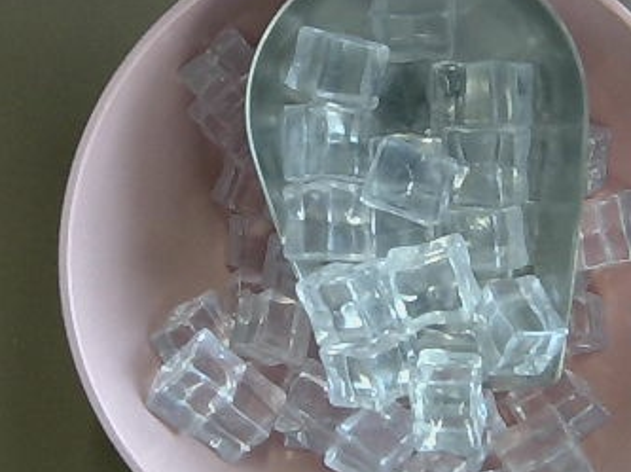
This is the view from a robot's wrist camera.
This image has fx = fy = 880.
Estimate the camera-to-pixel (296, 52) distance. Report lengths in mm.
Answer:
266
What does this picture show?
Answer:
It shows a scoop loaded with clear, ice-like cubes over a pink bowl containing more of them.
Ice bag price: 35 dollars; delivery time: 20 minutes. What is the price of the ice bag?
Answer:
35 dollars
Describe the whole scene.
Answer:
A round, pale pink bowl holds many clear, ice-like cubes. A greyish scoop filled with more of the cubes is over the bowl, and some cubes are heaped at its lower end. The surface visible at the left is a dark olive-brown.
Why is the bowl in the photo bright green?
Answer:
The bowl isn't green; it's pale pink.
